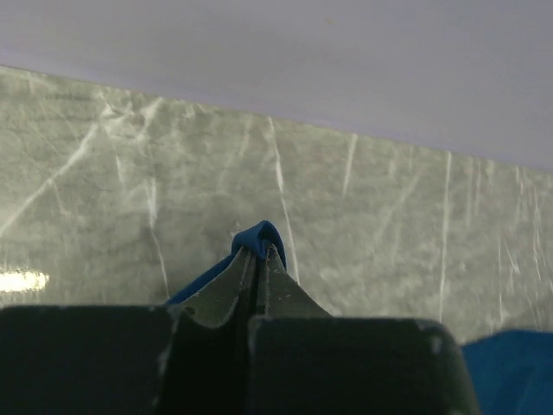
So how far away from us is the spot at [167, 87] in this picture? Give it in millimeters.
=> 230
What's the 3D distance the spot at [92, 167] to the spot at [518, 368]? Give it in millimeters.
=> 499
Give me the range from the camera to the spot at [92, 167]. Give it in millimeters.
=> 202
